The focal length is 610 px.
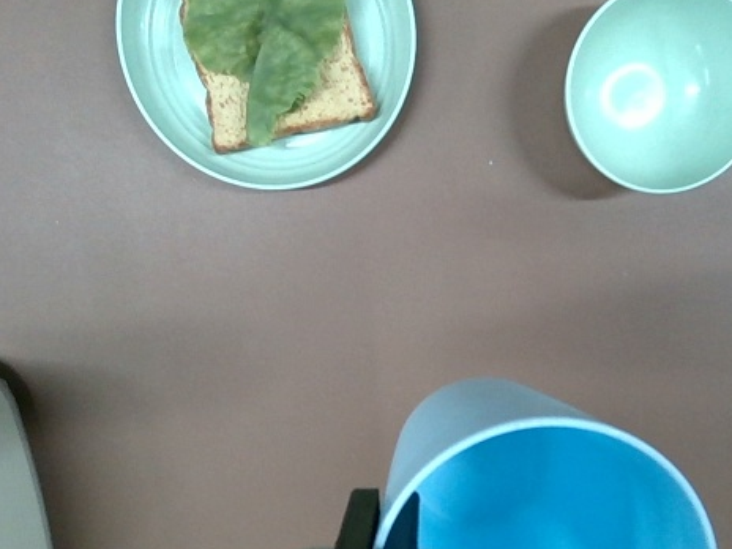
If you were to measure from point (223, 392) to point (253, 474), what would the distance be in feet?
0.24

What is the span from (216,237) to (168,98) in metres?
0.10

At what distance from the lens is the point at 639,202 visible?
0.45 meters

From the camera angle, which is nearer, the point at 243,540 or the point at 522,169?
the point at 522,169

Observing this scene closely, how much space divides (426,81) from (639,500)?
1.147 ft

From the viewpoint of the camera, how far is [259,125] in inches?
16.62

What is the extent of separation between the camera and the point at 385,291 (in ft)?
1.54

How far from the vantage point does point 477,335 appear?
18.58 inches

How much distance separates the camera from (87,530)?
0.51 meters

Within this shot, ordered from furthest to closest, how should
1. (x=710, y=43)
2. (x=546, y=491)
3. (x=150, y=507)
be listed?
(x=150, y=507), (x=710, y=43), (x=546, y=491)

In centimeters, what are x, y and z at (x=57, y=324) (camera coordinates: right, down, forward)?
(-23.4, 3.9, 48.5)

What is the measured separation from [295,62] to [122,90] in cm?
13.6

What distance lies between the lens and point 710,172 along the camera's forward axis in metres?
0.40

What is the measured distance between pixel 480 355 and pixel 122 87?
327 millimetres

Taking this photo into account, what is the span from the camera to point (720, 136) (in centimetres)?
40.6

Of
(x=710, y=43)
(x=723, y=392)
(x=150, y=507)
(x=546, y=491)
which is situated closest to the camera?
(x=546, y=491)

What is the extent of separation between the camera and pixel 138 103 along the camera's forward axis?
1.418ft

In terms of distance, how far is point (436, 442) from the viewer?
0.464 feet

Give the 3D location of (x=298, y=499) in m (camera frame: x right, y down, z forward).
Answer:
(-0.055, 0.185, 0.498)

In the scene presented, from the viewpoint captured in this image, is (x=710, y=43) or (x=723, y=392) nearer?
(x=710, y=43)

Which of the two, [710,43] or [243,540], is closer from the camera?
[710,43]

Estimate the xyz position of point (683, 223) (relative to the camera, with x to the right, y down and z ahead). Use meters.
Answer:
(0.244, -0.040, 0.452)
